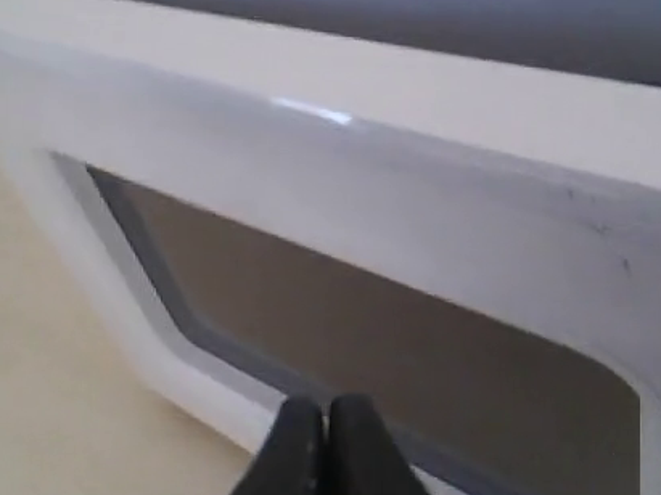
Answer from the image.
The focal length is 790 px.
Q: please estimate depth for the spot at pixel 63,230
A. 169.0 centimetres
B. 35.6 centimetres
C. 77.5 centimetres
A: B.
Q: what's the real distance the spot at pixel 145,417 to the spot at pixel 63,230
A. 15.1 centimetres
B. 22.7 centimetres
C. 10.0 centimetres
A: A.
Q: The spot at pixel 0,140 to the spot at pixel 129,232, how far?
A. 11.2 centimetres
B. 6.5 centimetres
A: B.
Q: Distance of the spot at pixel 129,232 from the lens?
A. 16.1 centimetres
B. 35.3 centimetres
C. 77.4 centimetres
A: B.
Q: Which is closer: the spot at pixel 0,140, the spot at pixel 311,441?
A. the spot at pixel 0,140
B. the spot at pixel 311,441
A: B.
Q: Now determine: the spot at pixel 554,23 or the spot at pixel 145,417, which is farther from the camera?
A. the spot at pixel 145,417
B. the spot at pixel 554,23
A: A.
